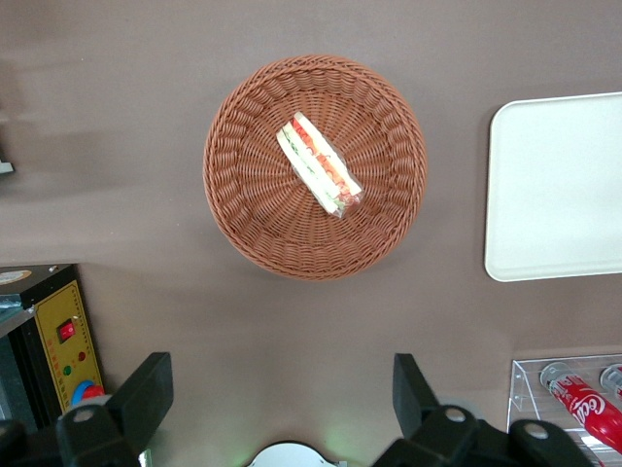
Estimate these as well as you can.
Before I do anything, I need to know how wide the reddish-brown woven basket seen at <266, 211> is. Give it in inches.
Around 11.4in across.
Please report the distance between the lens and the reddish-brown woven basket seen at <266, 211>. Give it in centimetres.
I'd estimate 54.8cm.
